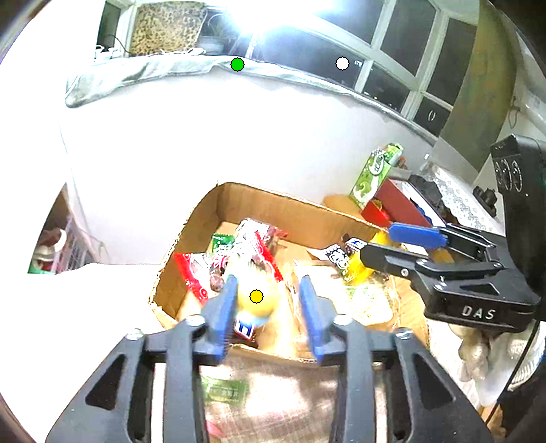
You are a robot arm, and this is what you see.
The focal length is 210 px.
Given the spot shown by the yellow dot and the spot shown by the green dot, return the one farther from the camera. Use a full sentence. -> Of the spot shown by the yellow dot and the spot shown by the green dot, the one farther from the camera is the spot shown by the green dot.
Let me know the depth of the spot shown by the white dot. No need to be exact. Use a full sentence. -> In camera coordinates, the spot shown by the white dot has a depth of 1075 mm.
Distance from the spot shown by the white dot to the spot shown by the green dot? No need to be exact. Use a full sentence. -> The spot shown by the green dot and the spot shown by the white dot sit about 1175 mm from each other.
